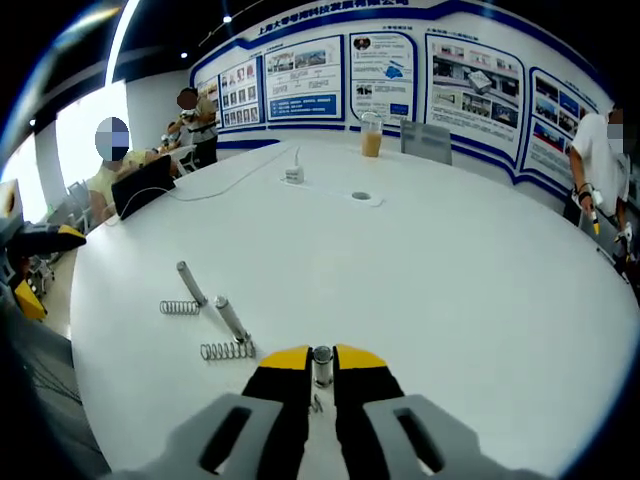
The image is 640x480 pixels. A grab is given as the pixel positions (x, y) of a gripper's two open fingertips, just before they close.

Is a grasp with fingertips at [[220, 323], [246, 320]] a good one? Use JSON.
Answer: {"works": true}

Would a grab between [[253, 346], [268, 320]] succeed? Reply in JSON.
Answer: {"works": false, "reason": "misses"}

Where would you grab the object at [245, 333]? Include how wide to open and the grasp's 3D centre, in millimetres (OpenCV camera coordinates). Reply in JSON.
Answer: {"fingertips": [[226, 335], [240, 311]], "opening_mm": 27, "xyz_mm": [-76, 65, 159]}

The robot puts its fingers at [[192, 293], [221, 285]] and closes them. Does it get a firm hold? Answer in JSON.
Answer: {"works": false, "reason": "finger_hits_object"}

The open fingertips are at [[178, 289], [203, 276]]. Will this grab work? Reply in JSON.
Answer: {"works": true}

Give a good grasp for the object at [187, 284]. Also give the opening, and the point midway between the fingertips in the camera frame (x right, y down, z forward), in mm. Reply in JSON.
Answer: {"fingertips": [[179, 278], [205, 293]], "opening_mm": 49, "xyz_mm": [-141, 42, 190]}

